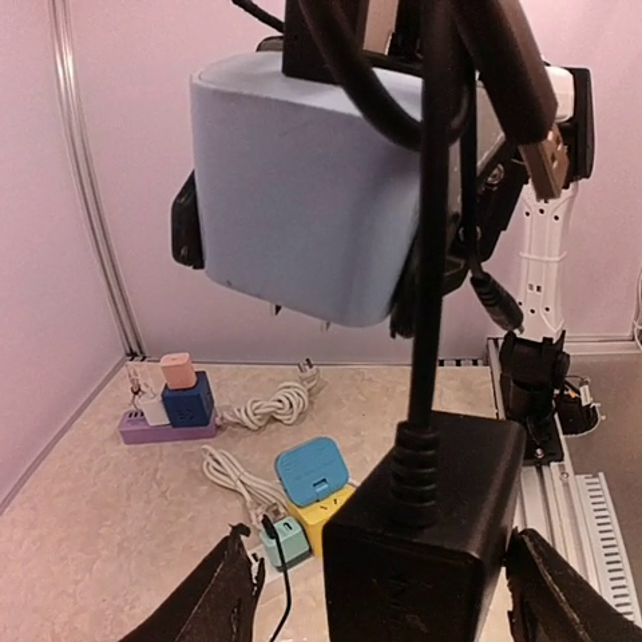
(1) distance camera the black adapter at [400, 582]
(in mm) Digits only.
Solution: 78
(2) Where is the black adapter at [400, 582] left-right relative to the gripper fingers, and how far, in mm? Digits only. Positive means left.
Solution: -4
